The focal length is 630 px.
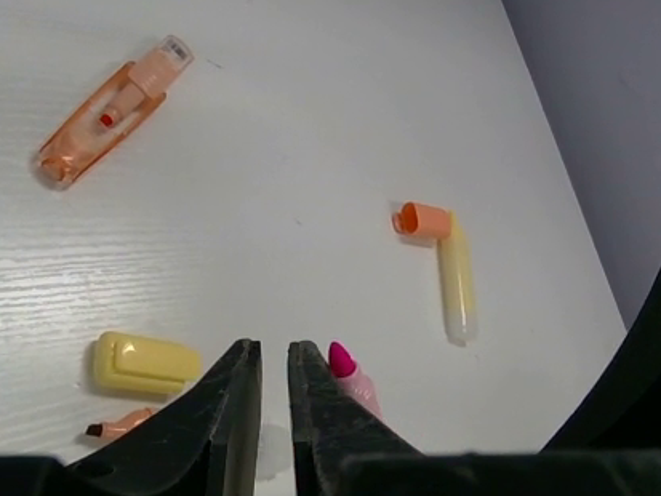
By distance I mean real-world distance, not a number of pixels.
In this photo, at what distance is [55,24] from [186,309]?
0.157 metres

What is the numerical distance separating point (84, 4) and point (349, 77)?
0.206 m

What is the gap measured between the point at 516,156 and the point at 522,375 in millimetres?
231

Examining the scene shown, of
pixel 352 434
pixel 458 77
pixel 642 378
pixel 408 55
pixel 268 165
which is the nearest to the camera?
pixel 352 434

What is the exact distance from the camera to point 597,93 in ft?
2.430

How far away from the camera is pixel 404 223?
0.446m

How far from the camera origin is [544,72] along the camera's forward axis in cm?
78.2

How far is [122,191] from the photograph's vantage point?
0.303m

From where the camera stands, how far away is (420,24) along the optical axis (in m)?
0.584

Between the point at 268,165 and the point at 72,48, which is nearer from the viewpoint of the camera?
the point at 72,48

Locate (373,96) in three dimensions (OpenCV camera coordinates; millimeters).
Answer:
(32, -115, 486)

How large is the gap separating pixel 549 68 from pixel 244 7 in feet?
1.591

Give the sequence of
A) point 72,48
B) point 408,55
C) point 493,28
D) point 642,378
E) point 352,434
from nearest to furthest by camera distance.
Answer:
point 352,434 → point 642,378 → point 72,48 → point 408,55 → point 493,28

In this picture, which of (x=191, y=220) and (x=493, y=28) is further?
(x=493, y=28)

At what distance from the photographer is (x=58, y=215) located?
274 millimetres

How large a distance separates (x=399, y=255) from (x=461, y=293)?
57 mm

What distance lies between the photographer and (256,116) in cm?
38.9

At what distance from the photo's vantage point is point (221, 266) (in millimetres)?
328

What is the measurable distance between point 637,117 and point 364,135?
0.408 metres

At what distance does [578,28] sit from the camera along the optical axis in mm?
752

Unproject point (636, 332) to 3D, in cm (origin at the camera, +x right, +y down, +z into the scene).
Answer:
(8.8, 2.4, 18.3)

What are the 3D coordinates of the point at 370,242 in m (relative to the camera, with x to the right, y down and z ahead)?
(0.026, -0.003, 0.422)

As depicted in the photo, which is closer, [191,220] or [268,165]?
[191,220]
